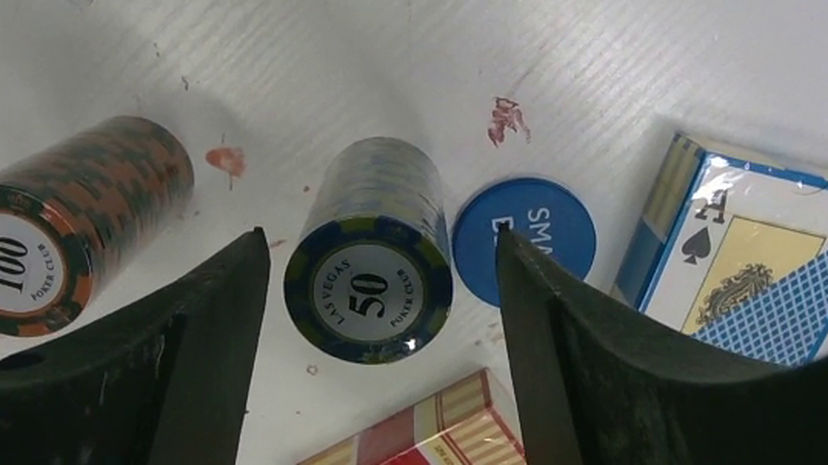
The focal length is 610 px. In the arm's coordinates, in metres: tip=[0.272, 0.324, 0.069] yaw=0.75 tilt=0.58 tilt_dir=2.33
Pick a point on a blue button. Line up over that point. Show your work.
Blue button: pixel (540, 210)
Where the gripper would land: (381, 243)
Offset right in the image ≈ 0.051 m
Offset up in the image ≈ -0.012 m (as if seen from straight overhead; perspective puts the point's pixel above the landing spot)
Image right, in the arm's axes = (cos(yaw), sin(yaw)) = (cos(0.75), sin(0.75)) = (0.732, 0.682)
Image up, in the arm's axes = (-sin(yaw), cos(yaw)) = (-0.682, 0.732)
Move = offset right × image right + offset up × image up = 0.051 × (0.732, 0.682) + (-0.012) × (-0.682, 0.732) = (0.046, 0.026) m
Target = tip + move = (0.272, 0.324) + (0.046, 0.026) = (0.318, 0.350) m
Length of the move = √(0.046² + 0.026²) = 0.053 m
Lined up before the move (within 0.02 m)? 0.053 ≥ 0.02, so no
